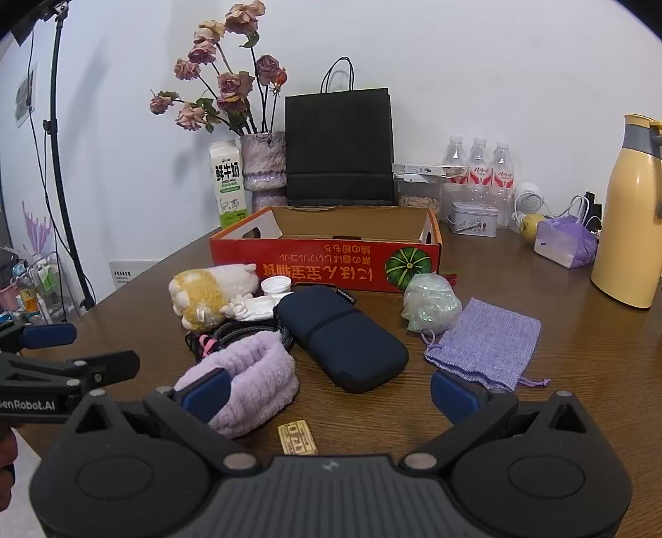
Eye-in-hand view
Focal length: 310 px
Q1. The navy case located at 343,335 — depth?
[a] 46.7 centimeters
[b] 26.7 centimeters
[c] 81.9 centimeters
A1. b

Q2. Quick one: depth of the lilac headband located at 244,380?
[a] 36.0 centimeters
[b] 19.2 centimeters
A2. b

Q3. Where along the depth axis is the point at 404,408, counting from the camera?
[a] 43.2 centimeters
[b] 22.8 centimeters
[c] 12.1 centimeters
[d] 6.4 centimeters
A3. b

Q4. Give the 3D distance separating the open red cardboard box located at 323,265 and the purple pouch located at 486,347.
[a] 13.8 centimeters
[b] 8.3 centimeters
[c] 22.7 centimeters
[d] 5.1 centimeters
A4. c

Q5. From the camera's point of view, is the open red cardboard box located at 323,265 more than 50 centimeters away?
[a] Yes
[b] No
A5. b

